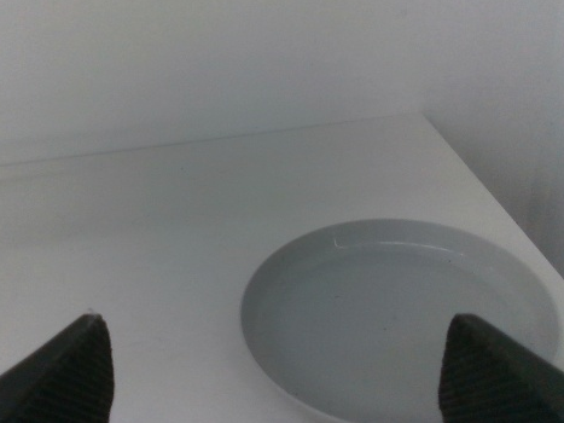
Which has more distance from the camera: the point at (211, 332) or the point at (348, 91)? The point at (348, 91).
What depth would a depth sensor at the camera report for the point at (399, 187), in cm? 50.6 cm.
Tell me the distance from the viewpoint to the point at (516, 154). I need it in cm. 68.5 cm.
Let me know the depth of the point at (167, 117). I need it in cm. 60.4 cm.
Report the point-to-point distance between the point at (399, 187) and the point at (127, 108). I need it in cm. 30.4 cm.
